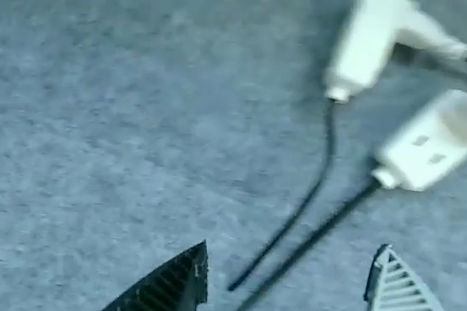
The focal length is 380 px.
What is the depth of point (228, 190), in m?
0.215
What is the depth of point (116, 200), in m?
0.220
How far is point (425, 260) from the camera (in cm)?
21.1
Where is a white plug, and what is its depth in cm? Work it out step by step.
Location: (455, 126)
Edges: (417, 113), (457, 166)
Size in pixels = √((457 − 417)² + (166 − 113)²) = 66 px
Real size ≈ 3.2 cm
Distance from the camera = focal length × real size ÷ size in pixels = 380 × 3.2 ÷ 66 = 18.4 cm
